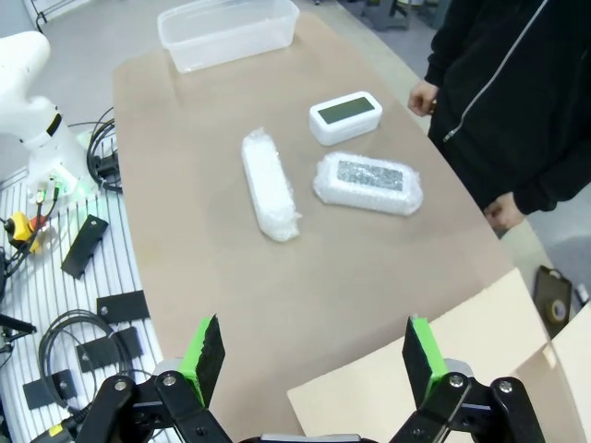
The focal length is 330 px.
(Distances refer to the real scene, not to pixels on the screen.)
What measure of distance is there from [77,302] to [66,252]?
13.2 centimetres

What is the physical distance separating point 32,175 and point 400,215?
0.841 metres

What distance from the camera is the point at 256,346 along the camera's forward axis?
460mm

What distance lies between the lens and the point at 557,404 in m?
0.348

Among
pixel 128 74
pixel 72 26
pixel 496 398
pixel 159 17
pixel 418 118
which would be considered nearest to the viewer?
pixel 496 398

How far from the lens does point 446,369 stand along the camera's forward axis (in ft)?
0.328

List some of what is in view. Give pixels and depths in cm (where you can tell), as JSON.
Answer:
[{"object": "open cardboard box", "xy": [489, 328], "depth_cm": 35.7}, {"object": "dark screen", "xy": [343, 116], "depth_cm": 59.3}, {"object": "clear plastic tub", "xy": [228, 32]}]

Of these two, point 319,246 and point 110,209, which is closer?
point 319,246

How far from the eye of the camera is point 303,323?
0.476 meters

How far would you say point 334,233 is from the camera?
54.0 centimetres

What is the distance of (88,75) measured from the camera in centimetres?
207.9

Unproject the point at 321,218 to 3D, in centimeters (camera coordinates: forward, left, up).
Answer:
(55.2, -4.3, 1.9)

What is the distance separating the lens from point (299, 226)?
54.5cm

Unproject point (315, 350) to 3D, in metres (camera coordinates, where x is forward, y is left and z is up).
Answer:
(0.459, -0.028, -0.172)

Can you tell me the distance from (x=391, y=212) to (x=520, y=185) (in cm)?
34.5

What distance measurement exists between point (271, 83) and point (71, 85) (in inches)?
91.16

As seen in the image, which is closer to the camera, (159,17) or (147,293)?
(147,293)

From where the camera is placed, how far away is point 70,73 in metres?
2.113
